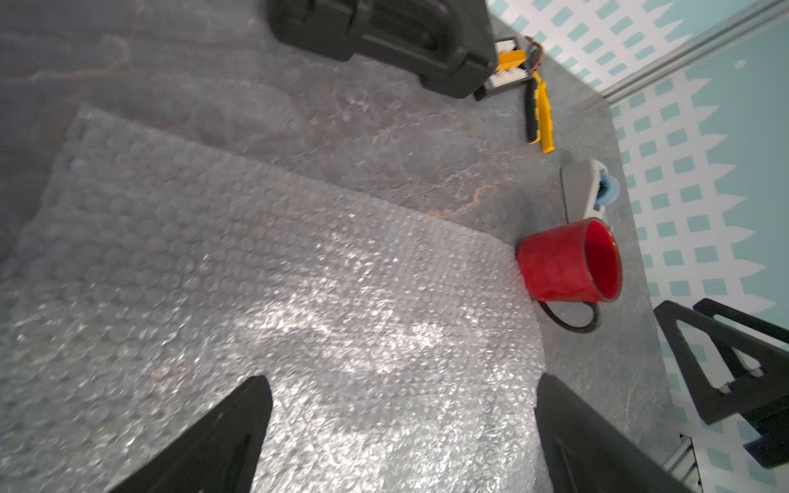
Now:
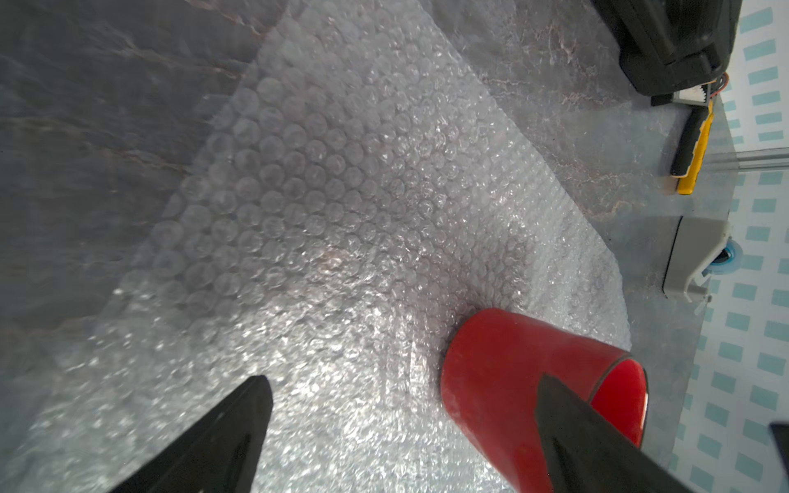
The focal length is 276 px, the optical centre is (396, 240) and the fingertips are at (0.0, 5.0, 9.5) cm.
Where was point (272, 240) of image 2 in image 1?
[84, 382]
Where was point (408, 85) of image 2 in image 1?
[190, 202]
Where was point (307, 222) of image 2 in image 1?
[118, 351]
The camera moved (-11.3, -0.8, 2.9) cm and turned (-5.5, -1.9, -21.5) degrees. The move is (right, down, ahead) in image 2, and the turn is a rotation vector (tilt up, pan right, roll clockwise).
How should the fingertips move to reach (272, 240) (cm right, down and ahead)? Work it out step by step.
Same point in image 1: (84, 382)
Lens distortion: small
With the camera's turn undone = (84, 382) rotated by (5.5, 1.9, 21.5) degrees = (87, 233)
Shift in x = 87 − 272 = -185 px
Pixels from centre = 87 − 396 = -309 px
Depth = (focal length × move right − pixels from centre × move ahead) ÷ shift = (276 × (-11.3) − (-309) × 2.9) ÷ (-185) = (-3118.8 − (-896.1)) ÷ (-185) = -2222.7 ÷ (-185) = 12.0 cm
Right of the camera = (x − centre x) × depth ÷ focal length = (272 − 396) × 12.0 ÷ 276 = -5.4 cm
Down from the camera = (y − centre y) × depth ÷ focal length = (240 − 240) × 12.0 ÷ 276 = 0.0 cm
From the fingertips = (right, down, depth) − fingertips = (-5.4, 0.0, 12.0) − (0.0, 5.0, 9.5) = (-5.4, -5.0, 2.5) cm
Would the fingertips close on that exact spot? no
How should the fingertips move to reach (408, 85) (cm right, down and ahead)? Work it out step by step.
Same point in image 1: (190, 202)
Lens distortion: small
With the camera's turn undone = (190, 202) rotated by (5.5, 1.9, 21.5) degrees = (231, 104)
Shift in x = 231 − 408 = -177 px
Pixels from centre = 231 − 396 = -165 px
Depth = (focal length × move right − pixels from centre × move ahead) ÷ shift = (276 × (-11.3) − (-165) × 2.9) ÷ (-177) = (-3118.8 − (-478.5)) ÷ (-177) = -2640.3 ÷ (-177) = 14.9 cm
Right of the camera ≈ 0.6 cm
Down from the camera ≈ -7.8 cm
From the fingertips = (right, down, depth) − fingertips = (0.6, -7.8, 14.9) − (0.0, 5.0, 9.5) = (0.6, -12.8, 5.4) cm
Would the fingertips close on that exact spot? no
